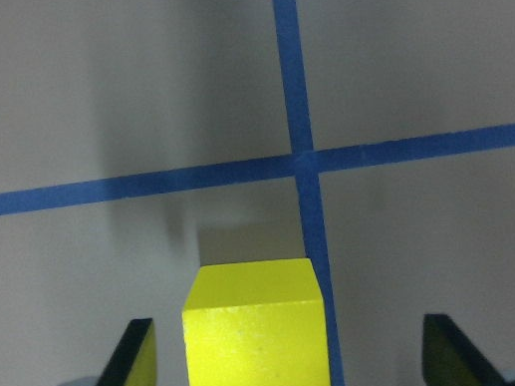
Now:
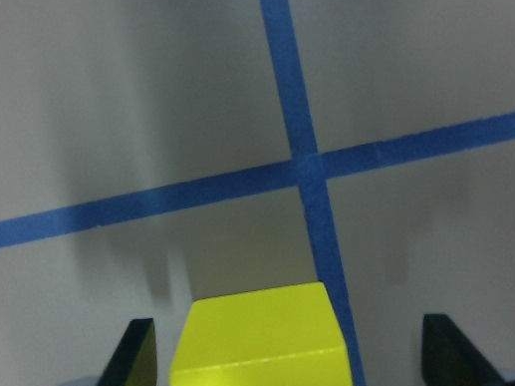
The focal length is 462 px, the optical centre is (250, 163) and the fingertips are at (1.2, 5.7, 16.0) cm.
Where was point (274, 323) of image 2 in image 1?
[267, 283]
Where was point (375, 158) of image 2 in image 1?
[360, 158]
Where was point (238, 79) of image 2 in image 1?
[251, 81]
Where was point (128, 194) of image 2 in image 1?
[155, 172]
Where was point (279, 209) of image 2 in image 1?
[277, 195]
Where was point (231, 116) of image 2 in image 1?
[243, 113]
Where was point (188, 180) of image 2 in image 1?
[205, 164]
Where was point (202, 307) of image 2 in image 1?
[208, 271]
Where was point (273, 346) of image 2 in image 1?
[266, 298]
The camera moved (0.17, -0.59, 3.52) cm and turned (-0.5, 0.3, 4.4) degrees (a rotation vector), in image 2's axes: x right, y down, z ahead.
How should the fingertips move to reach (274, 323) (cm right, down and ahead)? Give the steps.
Match in image 1: (267, 283)
Lens distortion: small
With the camera's turn undone = (267, 283) rotated by (0.5, -0.3, -4.4) degrees = (274, 277)
Disparity in y = 277 - 323 = -46 px
Pixels from centre = 277 - 163 = 114 px
Depth = (focal length * move down - pixels from centre * move ahead) / disparity = (462 * (-0.59) - 114 * 3.52) / (-46) = (-272.58 - 401.28) / (-46) = -673.86 / (-46) = 14.6 cm
Right of the camera = (x - centre x) * depth / focal length = (274 - 250) * 14.6 / 462 = 0.8 cm
Down from the camera = (y - centre y) * depth / focal length = (323 - 163) * 14.6 / 462 = 5.1 cm
From the fingertips = (right, down, depth) - fingertips = (0.8, 5.1, 14.6) - (1.2, 5.7, 16.0) = (-0.4, -0.6, -1.4) cm
Is that point where the fingertips would close? yes
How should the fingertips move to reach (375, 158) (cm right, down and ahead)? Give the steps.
Match in image 1: (360, 158)
Lens distortion: small
With the camera's turn undone = (360, 158) rotated by (0.5, -0.3, -4.4) degrees = (357, 146)
Disparity in x = 357 - 375 = -18 px
Pixels from centre = 357 - 250 = 107 px
Depth = (focal length * move right - pixels from centre * move ahead) / disparity = (462 * 0.17 - 107 * 3.52) / (-18) = (78.54 - 376.64) / (-18) = -298.1 / (-18) = 16.6 cm
Right of the camera = (x - centre x) * depth / focal length = (375 - 250) * 16.6 / 462 = 4.5 cm
Down from the camera = (y - centre y) * depth / focal length = (158 - 163) * 16.6 / 462 = -0.2 cm
From the fingertips = (right, down, depth) - fingertips = (4.5, -0.2, 16.6) - (1.2, 5.7, 16.0) = (3.3, -5.9, 0.6) cm
Is that point where the fingertips would close? no
